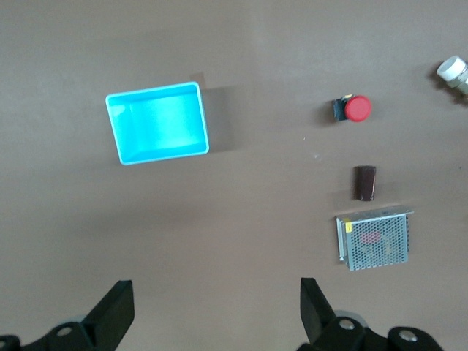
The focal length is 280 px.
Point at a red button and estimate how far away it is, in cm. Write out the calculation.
Pixel: (358, 109)
Edges: (344, 108), (371, 108)
Apparent size = 371 - 344 = 27 px
Actual size ≈ 4.0 cm
Distance from the camera = focal length * actual size / apparent size = 280 * 4.0 / 27 = 41.5 cm
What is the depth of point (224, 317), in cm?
60.0
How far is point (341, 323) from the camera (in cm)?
10.5
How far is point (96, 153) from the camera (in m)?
0.518
